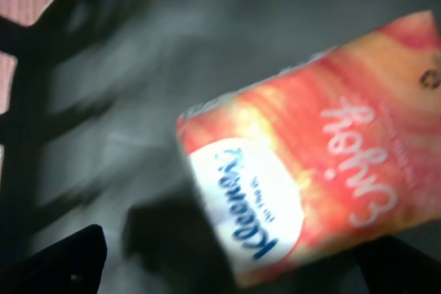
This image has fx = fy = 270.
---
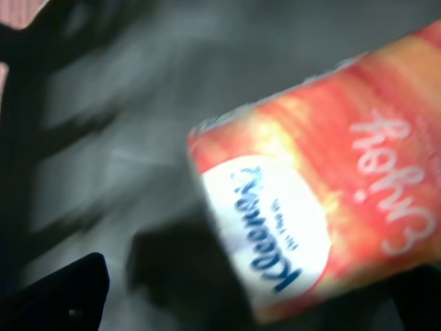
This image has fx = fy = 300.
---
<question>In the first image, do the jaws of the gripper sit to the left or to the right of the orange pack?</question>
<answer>Left</answer>
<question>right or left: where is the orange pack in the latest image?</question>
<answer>Right</answer>
